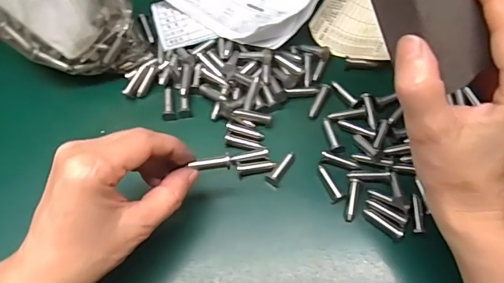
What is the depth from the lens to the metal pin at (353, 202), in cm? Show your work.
Opposite edges: (355, 178), (349, 222)
True size parallel to the image plane ≈ 3.3 cm
Size in pixels = √((355 - 349)² + (222 - 178)²) = 44 px
Focal length ≈ 400 px
Distance from the camera = focal length · true size / size in pixels = 400 · 3.3 / 44 = 30.0 cm
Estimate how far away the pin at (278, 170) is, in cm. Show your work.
Opposite edges: (292, 152), (271, 185)
True size parallel to the image plane ≈ 3.0 cm
Size in pixels = √((292 - 271)² + (185 - 152)²) = 39 px
Distance from the camera = focal length · true size / size in pixels = 400 · 3.0 / 39 = 30.8 cm
